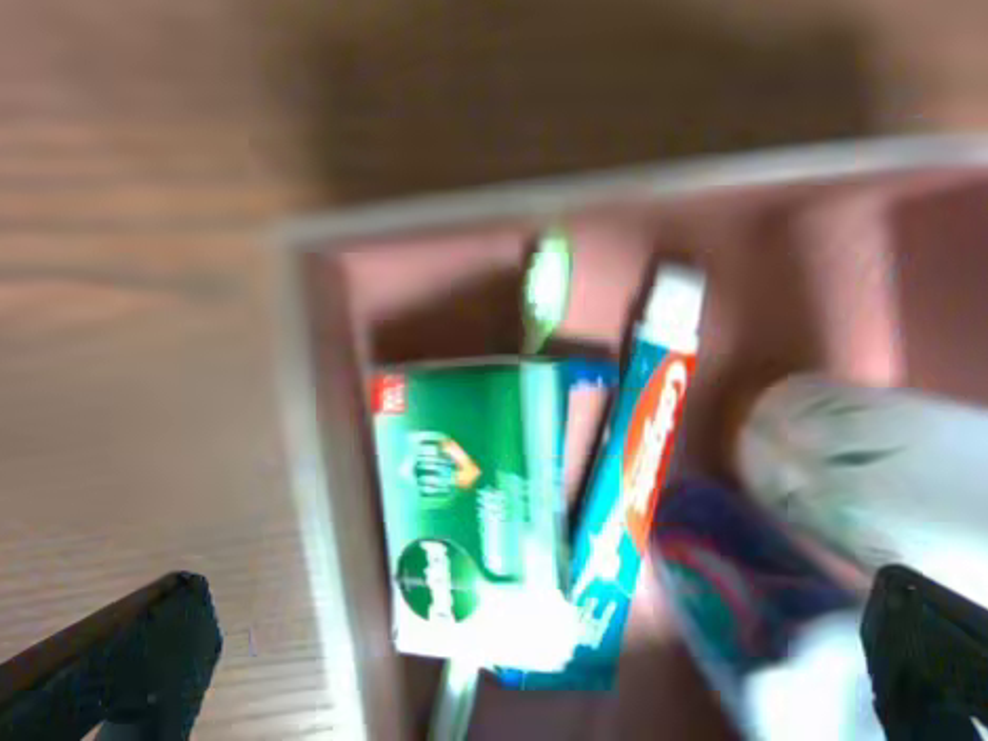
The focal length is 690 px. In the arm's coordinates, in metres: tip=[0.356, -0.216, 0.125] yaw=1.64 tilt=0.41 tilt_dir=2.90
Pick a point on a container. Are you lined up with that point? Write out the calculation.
Container: at (951, 266)
Going straight down, the gripper lands at: (466, 437)
Error right in the image ≈ 0.158 m
Error up in the image ≈ 0.059 m
Image right, in the arm's axes = (cos(yaw), sin(yaw)) = (cos(1.64), sin(1.64)) = (-0.069, 0.998)
Image up, in the arm's axes = (-sin(yaw), cos(yaw)) = (-0.998, -0.069)
Move = error right × image right + error up × image up = 0.158 × (-0.069, 0.998) + 0.059 × (-0.998, -0.069) = (-0.070, 0.154) m
Target = tip + move = (0.356, -0.216) + (-0.070, 0.154) = (0.286, -0.062) m
Distance to move = √((-0.070)² + 0.154²) = 0.169 m
Lined up (within 0.02 m)? 0.169 ≥ 0.02, so no
